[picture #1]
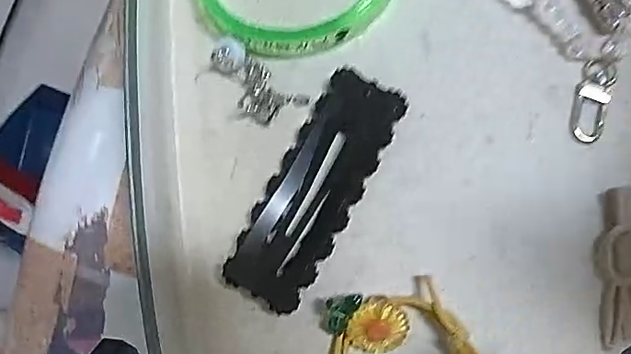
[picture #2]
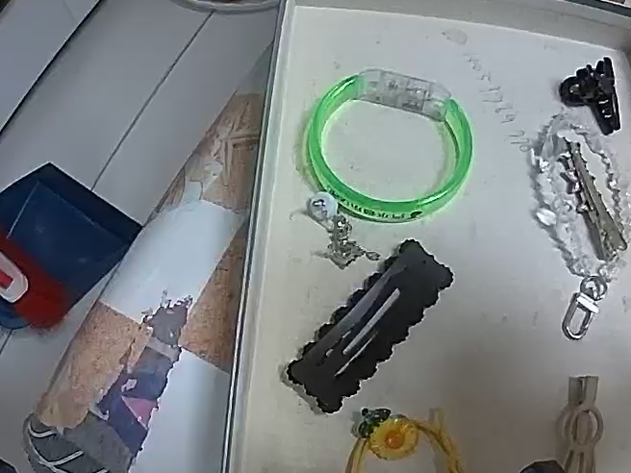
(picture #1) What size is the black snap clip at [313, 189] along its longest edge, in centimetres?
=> 8.2 centimetres
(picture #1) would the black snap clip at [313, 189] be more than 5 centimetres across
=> No
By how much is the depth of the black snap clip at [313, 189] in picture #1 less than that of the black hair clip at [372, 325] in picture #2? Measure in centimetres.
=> 6.5 centimetres
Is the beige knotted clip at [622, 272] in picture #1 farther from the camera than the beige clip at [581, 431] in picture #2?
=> No
